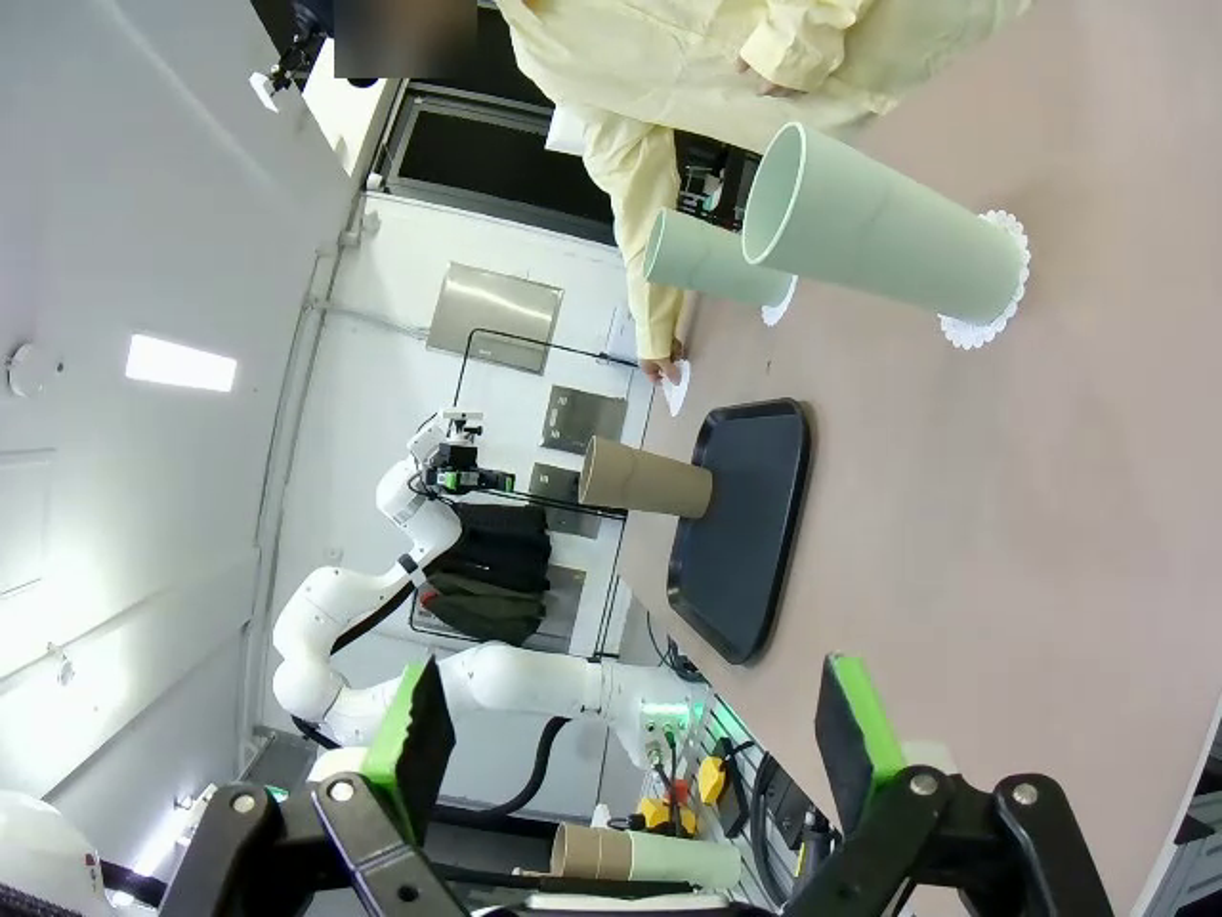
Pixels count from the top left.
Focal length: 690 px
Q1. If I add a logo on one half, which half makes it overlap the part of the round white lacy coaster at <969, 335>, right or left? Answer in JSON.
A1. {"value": "right"}

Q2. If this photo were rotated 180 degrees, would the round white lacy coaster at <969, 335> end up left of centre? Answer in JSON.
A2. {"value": "yes"}

